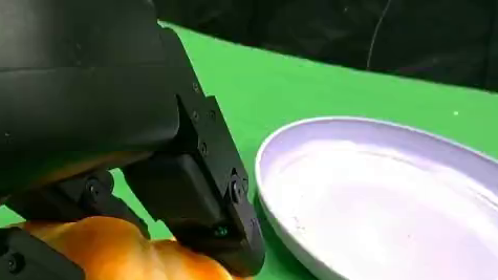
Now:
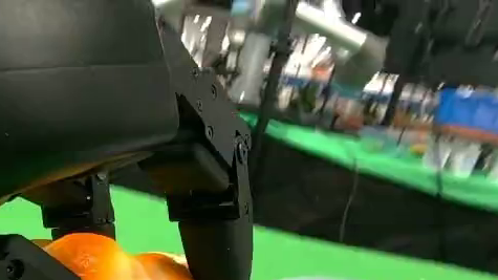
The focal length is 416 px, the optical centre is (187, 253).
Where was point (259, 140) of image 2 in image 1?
out of view
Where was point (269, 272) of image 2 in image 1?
[283, 108]
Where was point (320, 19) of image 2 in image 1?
out of view
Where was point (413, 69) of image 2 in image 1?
out of view
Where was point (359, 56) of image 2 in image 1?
out of view
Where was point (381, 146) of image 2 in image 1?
out of view
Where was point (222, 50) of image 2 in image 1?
out of view
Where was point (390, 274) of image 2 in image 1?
[421, 106]
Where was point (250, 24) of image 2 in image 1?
out of view
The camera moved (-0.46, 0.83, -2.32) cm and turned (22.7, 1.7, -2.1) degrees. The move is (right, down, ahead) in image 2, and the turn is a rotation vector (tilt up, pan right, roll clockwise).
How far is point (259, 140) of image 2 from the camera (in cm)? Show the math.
Match in image 1: out of view, so can't triangulate
Estimated depth ≈ 89.1 cm
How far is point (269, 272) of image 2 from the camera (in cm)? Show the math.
Match in image 1: (283, 108)
Lens distortion: small
Without the rotation = (283, 108) rotated by (-22.7, -1.7, 2.1) degrees = (267, 282)
Disparity in y = 282 - 272 = 10 px
Pixels from centre = 282 - 253 = 29 px
Depth = (focal length · move down - pixels from centre · move ahead) / disparity = (416 · 0.83 - 29 · (-2.32)) / 10 = (345.28 - (-67.28)) / 10 = 412.56 / 10 = 41.3 cm
